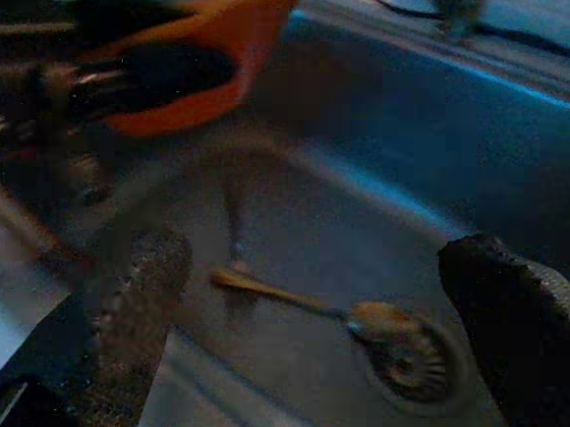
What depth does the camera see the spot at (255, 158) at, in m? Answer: 0.480 m.
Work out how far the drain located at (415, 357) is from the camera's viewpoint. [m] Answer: 0.345 m.
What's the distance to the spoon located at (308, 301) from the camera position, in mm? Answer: 369 mm.
